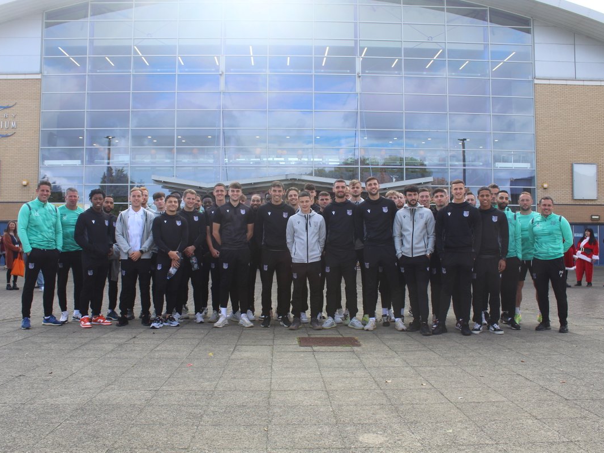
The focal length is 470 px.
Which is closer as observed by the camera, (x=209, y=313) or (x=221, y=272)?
(x=221, y=272)

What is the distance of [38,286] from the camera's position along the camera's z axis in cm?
1228

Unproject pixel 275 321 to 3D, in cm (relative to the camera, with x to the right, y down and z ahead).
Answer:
(-43, 153, 748)

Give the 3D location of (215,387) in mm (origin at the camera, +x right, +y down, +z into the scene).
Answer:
(-740, 1375, 3953)

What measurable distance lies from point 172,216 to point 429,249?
3804 mm

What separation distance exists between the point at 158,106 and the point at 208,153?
10.6 ft

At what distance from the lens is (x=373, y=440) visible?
2.93m

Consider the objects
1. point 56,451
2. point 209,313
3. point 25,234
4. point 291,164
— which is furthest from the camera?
point 291,164

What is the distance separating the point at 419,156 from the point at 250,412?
1988cm

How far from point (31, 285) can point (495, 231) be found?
666 centimetres

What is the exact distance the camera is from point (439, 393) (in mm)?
3848

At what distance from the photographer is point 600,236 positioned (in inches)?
870

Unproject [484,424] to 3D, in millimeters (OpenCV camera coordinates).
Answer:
(1238, 1345, 3194)

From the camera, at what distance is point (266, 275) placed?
22.9ft

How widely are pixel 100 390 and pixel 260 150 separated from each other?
18200 millimetres

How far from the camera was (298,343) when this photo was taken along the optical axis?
18.8 feet

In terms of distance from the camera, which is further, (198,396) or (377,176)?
(377,176)

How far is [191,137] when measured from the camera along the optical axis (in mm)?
21377

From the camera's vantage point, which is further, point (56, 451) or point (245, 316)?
point (245, 316)

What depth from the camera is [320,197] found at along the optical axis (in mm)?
7592

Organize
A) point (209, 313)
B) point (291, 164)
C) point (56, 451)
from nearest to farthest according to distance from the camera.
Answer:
point (56, 451), point (209, 313), point (291, 164)

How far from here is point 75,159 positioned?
21.3 metres

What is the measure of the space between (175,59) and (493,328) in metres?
19.6
